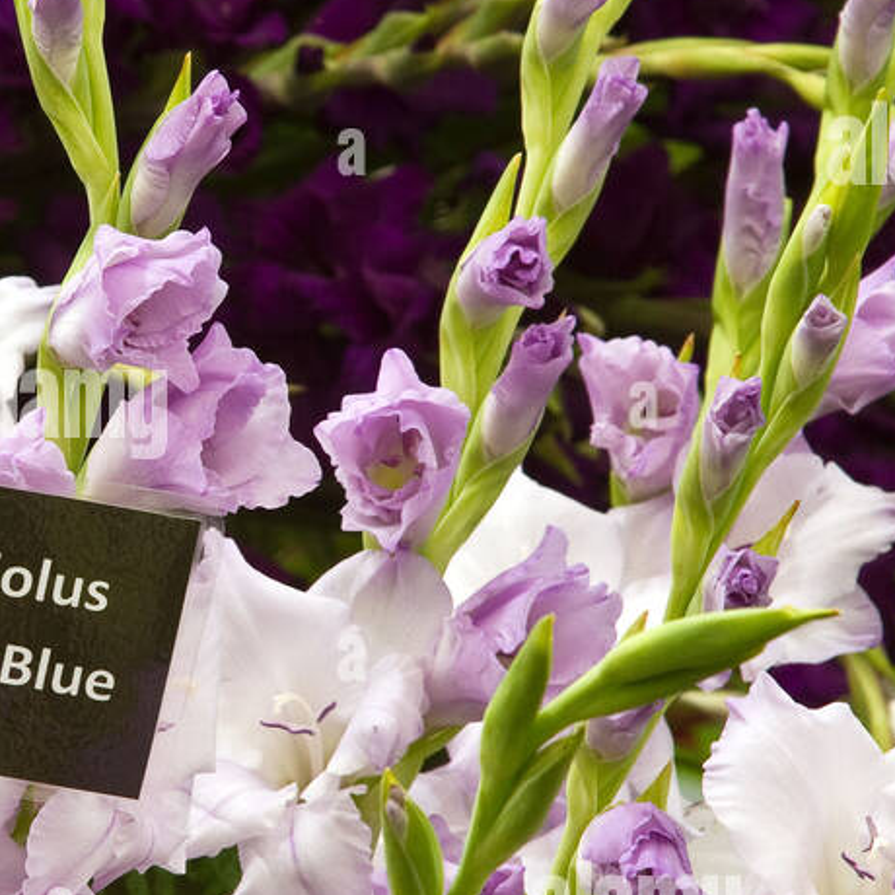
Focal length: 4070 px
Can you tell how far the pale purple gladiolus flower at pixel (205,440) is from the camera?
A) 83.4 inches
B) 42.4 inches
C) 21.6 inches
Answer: B)
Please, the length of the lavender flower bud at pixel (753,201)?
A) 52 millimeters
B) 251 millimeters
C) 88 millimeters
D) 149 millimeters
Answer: A)
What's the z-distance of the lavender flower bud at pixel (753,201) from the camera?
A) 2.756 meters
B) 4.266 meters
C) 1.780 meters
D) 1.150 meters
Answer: D)
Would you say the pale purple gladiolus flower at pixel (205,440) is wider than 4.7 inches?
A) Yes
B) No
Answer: B)
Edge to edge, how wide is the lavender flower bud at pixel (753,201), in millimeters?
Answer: 18 millimeters.
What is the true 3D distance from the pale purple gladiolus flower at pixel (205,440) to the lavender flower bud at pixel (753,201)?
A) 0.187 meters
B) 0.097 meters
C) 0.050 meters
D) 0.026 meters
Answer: A)
